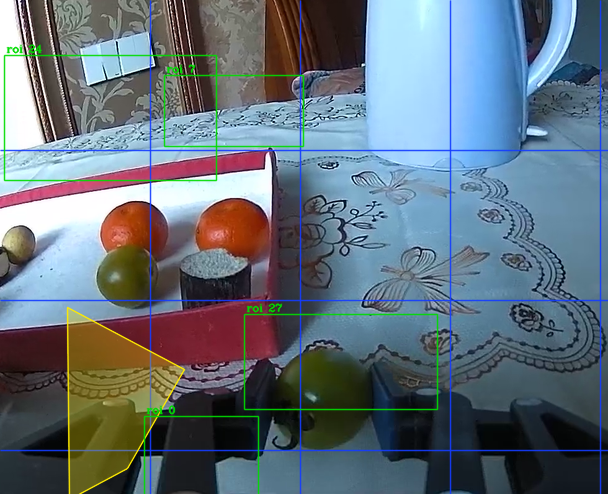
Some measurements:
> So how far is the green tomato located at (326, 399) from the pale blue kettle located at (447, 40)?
31.5 cm
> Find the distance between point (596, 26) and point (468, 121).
341.7 cm
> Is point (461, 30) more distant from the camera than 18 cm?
Yes
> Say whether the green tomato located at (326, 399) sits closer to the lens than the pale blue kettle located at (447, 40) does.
Yes
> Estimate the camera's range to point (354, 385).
12.3 cm
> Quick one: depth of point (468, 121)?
35.6 cm
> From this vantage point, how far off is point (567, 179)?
32.8 cm
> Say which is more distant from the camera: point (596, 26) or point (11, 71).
Point (596, 26)
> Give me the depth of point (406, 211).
30.4 cm
